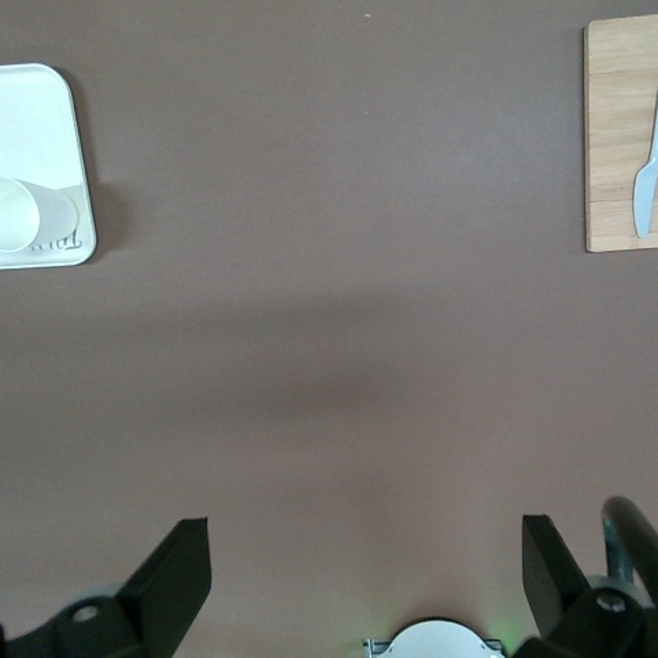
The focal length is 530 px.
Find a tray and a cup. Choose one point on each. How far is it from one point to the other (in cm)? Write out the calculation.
Tray: pixel (18, 126), depth: about 59.3 cm
Cup: pixel (11, 213), depth: about 57.8 cm
Gap across the image: about 10.1 cm
Depth gap = 59.3 - 57.8 = 1.5 cm
Distance = sqrt(gap across the image^2 + depth gap^2) = sqrt(10.1^2 + 1.5^2) = 10.2 cm
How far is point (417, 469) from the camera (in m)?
0.664
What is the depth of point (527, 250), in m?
0.602
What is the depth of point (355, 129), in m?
0.582
